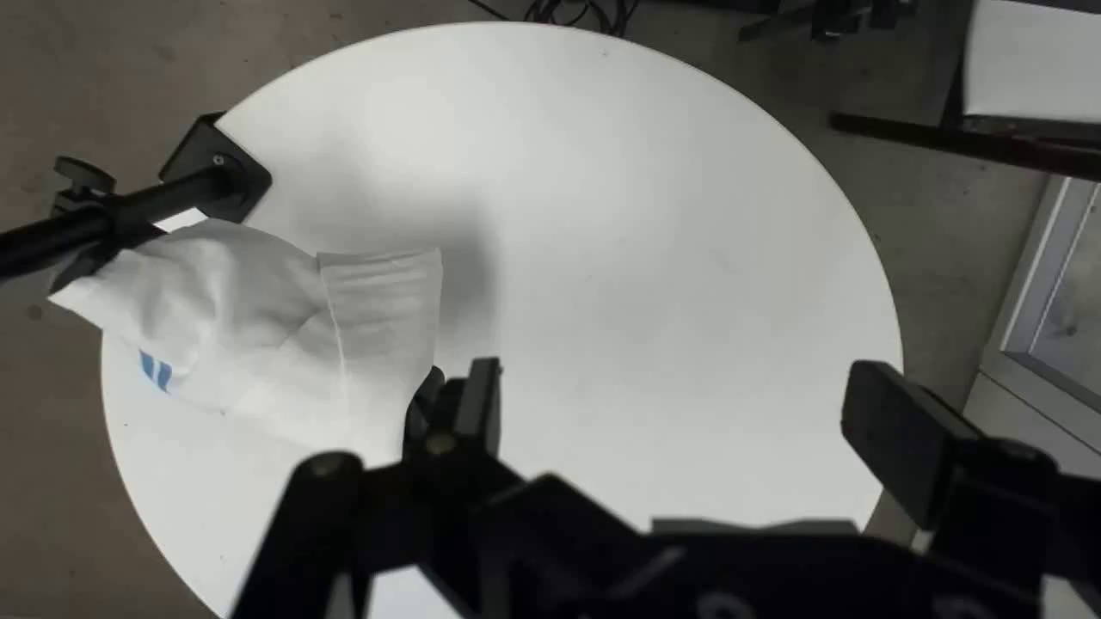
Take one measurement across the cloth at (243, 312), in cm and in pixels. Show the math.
Real size ≈ 13.8 cm
Opposite edges: (229, 414), (255, 229)
Size in the image = √((255 − 229)² + (414 − 229)²) = 187 px
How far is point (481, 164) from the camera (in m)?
0.61
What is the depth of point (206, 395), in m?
0.42
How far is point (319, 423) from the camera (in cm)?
41.3
